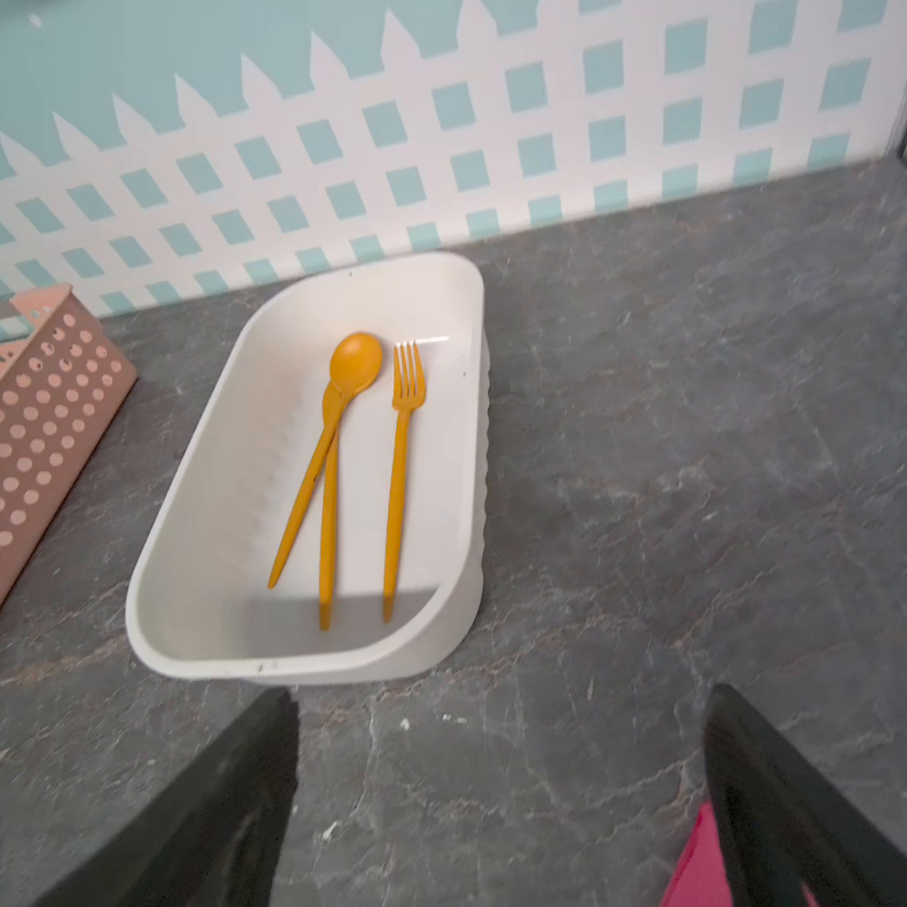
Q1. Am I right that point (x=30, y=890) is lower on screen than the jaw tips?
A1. yes

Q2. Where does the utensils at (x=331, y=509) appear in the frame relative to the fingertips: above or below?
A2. above

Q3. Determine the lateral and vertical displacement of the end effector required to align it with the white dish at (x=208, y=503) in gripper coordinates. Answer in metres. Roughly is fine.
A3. 0.15 m to the left / 0.07 m down

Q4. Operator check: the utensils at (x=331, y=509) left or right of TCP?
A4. left

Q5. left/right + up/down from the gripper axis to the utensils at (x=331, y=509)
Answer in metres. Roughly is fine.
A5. 0.10 m to the left / 0.09 m down

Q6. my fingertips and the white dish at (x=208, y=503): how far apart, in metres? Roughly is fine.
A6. 0.24 m

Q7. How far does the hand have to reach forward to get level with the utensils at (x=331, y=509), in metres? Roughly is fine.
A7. 0.19 m

